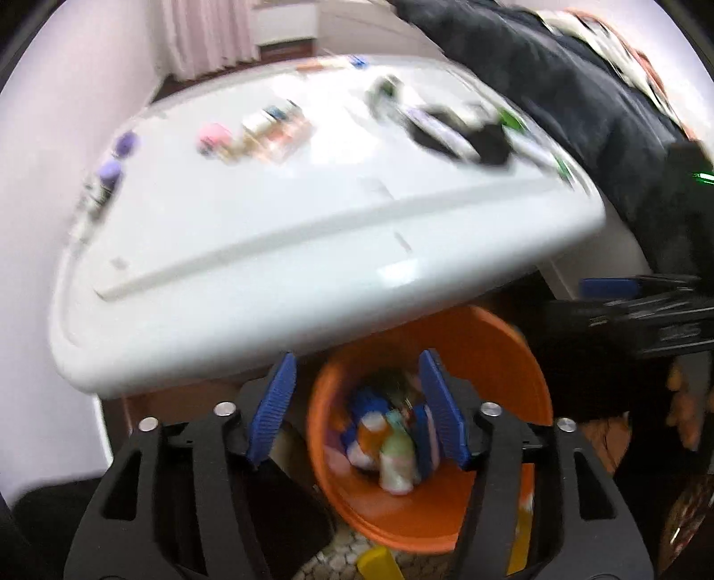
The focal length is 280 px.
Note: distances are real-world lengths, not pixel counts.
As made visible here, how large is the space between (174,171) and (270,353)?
215 millimetres

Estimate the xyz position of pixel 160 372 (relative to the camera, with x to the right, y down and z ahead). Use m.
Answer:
(-0.129, 0.053, 0.138)

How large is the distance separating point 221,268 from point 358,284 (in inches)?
3.69

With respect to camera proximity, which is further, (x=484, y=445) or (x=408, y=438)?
(x=408, y=438)

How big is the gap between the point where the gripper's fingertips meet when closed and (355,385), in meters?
0.31

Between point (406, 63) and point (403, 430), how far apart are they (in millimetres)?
637

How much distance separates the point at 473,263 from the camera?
0.607 feet

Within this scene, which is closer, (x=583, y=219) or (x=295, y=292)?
(x=295, y=292)

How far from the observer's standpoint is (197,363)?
145mm

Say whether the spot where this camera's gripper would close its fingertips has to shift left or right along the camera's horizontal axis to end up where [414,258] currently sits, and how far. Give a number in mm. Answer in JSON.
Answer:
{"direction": "right", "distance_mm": 38}

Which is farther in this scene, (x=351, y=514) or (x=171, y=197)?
(x=171, y=197)

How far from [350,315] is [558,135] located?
409 mm

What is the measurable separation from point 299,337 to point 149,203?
0.20 m

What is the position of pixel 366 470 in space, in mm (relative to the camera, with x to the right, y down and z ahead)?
(11, 267, 343)

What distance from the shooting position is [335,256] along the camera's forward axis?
7.03 inches

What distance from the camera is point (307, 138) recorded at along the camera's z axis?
0.24 meters

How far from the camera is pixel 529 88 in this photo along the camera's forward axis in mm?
296

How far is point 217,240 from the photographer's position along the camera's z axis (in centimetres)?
17.9

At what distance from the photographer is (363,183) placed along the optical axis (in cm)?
21.3

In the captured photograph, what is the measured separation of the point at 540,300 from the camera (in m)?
0.52

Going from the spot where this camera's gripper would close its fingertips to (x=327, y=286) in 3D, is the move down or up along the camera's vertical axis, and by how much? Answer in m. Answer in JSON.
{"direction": "up", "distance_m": 0.037}

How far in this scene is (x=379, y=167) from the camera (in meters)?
0.22

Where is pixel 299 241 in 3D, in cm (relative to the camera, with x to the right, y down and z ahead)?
(-4.1, -3.3, 18.3)

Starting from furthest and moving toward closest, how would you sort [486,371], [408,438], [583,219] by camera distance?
[408,438] → [486,371] → [583,219]

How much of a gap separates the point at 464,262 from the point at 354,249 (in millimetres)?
78

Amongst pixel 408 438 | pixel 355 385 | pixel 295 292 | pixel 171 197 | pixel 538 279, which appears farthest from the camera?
pixel 538 279

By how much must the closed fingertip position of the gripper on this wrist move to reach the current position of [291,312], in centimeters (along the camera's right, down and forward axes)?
(-4.0, -2.2, 2.8)
